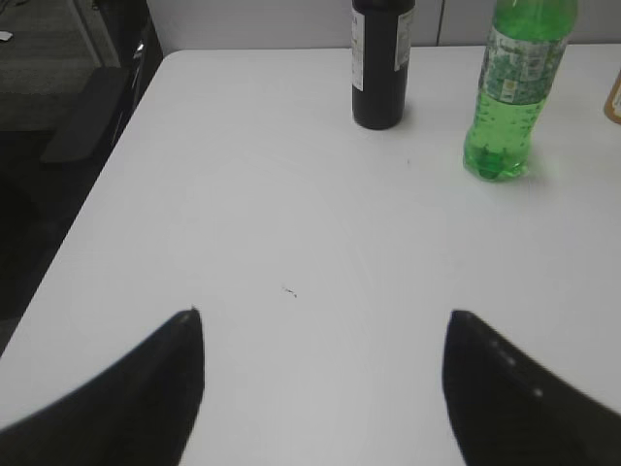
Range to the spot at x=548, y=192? Relative to the camera, the spot at x=548, y=192 sits at a depth of 0.456 meters.
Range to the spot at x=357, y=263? Relative to the camera, the spot at x=357, y=263 sits at a depth of 0.403 meters.
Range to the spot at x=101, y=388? Relative to the camera, the spot at x=101, y=388 sits at a depth of 0.082 meters.
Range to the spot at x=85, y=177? Relative to the camera, the spot at x=85, y=177 sits at a depth of 0.546 meters.
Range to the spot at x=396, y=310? Relative to the camera, the spot at x=396, y=310 sits at a depth of 0.373 meters.
